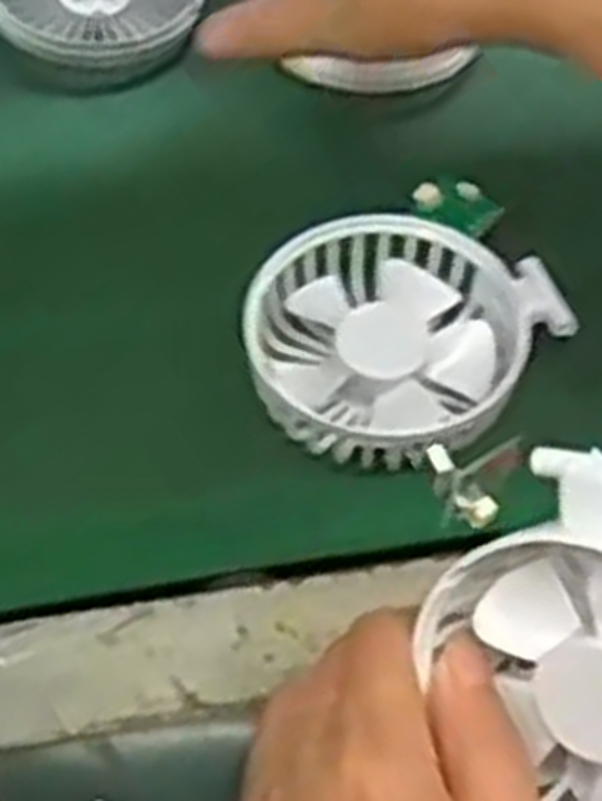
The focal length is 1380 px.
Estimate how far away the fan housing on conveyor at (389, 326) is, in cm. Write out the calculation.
Edges: (242, 328), (578, 328)
True size: about 11.3 cm
Size in the image = 578 - 242 = 336 px
Distance from the camera = focal length * true size / size in the image = 1380 * 11.3 / 336 = 46.4 cm
